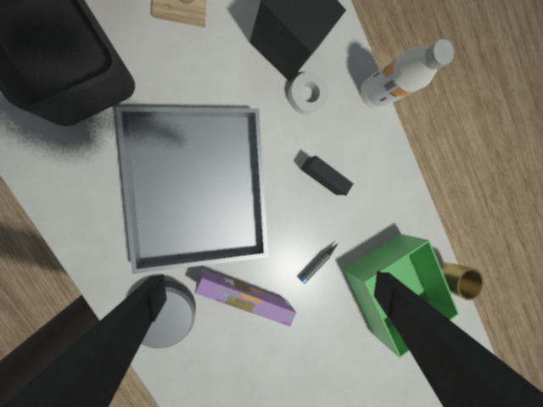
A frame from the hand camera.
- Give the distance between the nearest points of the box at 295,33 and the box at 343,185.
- approx. 5 inches
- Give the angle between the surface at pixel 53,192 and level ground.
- approx. 0°
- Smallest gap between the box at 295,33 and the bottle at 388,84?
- approx. 4 inches
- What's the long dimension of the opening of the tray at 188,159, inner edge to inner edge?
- approx. 8 inches
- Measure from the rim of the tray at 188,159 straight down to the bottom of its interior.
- approx. 1 inch
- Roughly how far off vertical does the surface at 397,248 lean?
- approx. 0°
